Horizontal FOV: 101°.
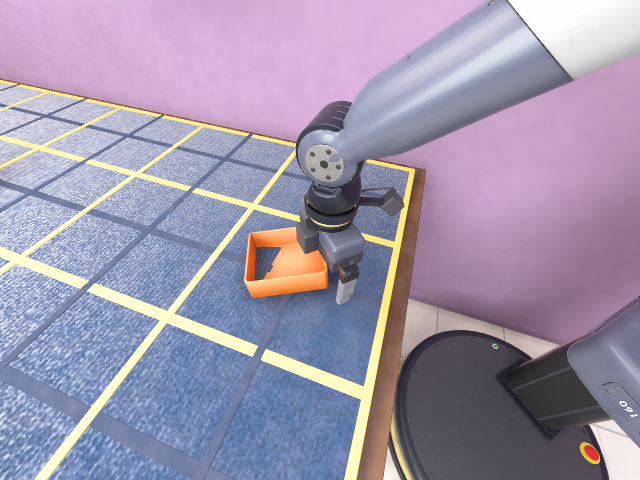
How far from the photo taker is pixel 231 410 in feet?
1.168

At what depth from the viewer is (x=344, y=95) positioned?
74.6cm

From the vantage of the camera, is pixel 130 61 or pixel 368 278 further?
pixel 130 61

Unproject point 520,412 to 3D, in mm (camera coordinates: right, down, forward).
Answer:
(609, 524, 803)

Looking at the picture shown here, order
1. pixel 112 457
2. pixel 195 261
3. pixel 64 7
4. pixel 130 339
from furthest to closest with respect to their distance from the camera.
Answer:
pixel 64 7, pixel 195 261, pixel 130 339, pixel 112 457

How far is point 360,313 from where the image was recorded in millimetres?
456

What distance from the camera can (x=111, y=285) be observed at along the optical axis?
47.5 cm

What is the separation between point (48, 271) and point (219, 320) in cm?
34.7

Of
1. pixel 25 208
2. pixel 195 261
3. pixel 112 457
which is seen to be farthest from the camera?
pixel 25 208

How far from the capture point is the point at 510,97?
17.5 centimetres

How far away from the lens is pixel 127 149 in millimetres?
764

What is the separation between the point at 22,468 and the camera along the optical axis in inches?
12.29

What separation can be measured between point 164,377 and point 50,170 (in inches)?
26.85

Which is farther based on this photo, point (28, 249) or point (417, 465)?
point (417, 465)

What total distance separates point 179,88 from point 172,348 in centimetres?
88.7

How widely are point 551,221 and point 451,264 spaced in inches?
13.91

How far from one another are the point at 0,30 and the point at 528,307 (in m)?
2.319

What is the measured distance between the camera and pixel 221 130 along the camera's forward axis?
85.5 cm

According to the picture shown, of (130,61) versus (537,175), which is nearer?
(537,175)

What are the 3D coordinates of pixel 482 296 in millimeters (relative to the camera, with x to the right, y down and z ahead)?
(705, 245, 1147)

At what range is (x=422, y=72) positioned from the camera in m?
0.185

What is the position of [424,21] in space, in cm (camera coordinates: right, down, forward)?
(22.9, -48.0, 58.1)

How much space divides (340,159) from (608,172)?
832 mm
